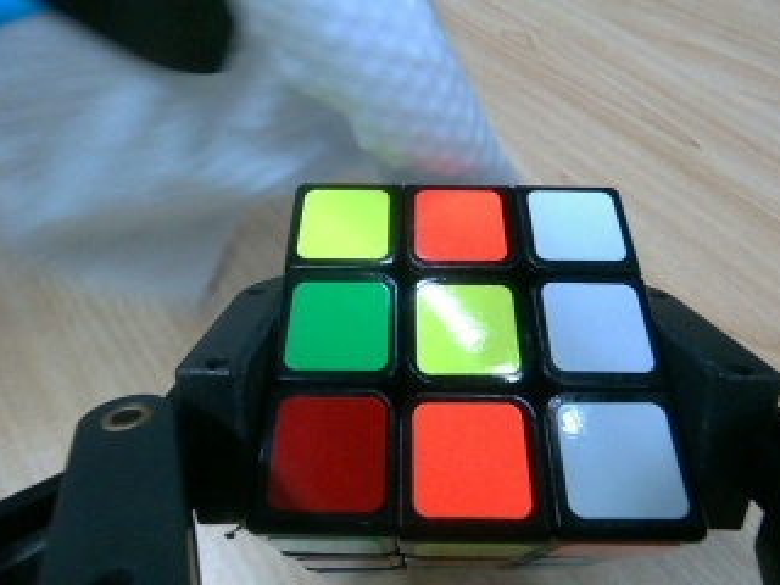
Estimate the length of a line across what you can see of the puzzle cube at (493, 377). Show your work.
Physical size ≈ 4.9 cm
Opposite edges: (271, 377), (664, 377)
Size in the image = 664 − 271 = 393 px
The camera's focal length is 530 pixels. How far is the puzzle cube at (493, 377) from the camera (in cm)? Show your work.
Depth = focal length × physical size ÷ size in the image = 530 × 4.9 ÷ 393 = 6.6 cm
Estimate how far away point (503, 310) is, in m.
0.070
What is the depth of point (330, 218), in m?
0.079
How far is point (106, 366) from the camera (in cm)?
17.1
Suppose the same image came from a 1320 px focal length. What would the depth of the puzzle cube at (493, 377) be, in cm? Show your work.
Depth = focal length × physical size ÷ size in the image = 1320 × 4.9 ÷ 393 = 16.5 cm
